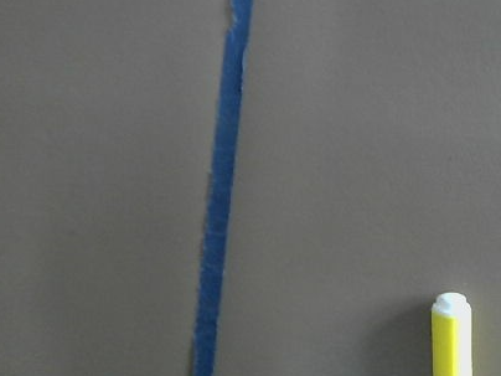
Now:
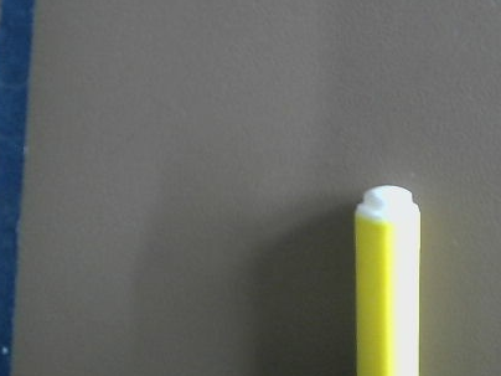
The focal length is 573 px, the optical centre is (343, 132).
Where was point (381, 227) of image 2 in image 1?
[449, 321]
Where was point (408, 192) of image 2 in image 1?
[464, 296]
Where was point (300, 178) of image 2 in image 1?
[395, 287]
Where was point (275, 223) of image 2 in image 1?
[380, 316]
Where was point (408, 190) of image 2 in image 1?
[463, 295]
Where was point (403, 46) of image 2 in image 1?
[457, 206]
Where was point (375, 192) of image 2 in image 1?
[444, 297]
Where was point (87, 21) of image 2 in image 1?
[264, 193]
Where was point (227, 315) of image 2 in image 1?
[349, 375]
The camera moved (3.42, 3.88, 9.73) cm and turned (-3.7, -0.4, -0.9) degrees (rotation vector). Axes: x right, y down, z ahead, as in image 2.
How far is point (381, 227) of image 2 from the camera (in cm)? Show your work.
In image 1: (449, 321)
Lens distortion: small
With the camera's turn undone = (449, 321) rotated by (3.7, 0.4, 0.9) degrees = (448, 283)
Parallax in x = 448 - 381 = 67 px
Pixels from centre = 448 - 343 = 105 px
Depth = (focal length * move right - pixels from centre * move ahead) / parallax = (573 * 3.42 - 105 * 9.73) / 67 = (1959.66 - 1021.65) / 67 = 938.01 / 67 = 14.0 cm
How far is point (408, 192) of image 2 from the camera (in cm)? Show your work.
In image 1: (464, 296)
Lens distortion: small
With the camera's turn undone = (464, 296) rotated by (3.7, 0.4, 0.9) degrees = (464, 259)
Parallax in y = 259 - 192 = 67 px
Pixels from centre = 259 - 132 = 127 px
Depth = (focal length * move down - pixels from centre * move ahead) / parallax = (573 * 3.88 - 127 * 9.73) / 67 = (2223.24 - 1235.71) / 67 = 987.53 / 67 = 14.7 cm
